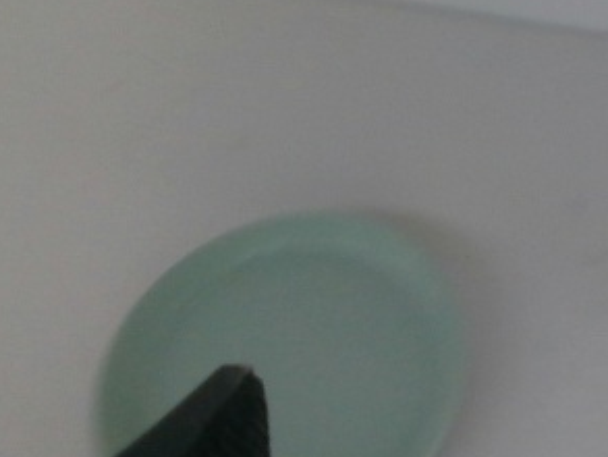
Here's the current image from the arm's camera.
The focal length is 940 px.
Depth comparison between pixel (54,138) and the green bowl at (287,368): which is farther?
pixel (54,138)
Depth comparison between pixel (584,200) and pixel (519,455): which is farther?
pixel (584,200)
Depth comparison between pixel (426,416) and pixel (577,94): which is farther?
pixel (577,94)
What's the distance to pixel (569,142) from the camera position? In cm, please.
approx. 56 centimetres
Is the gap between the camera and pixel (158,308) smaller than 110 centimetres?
yes
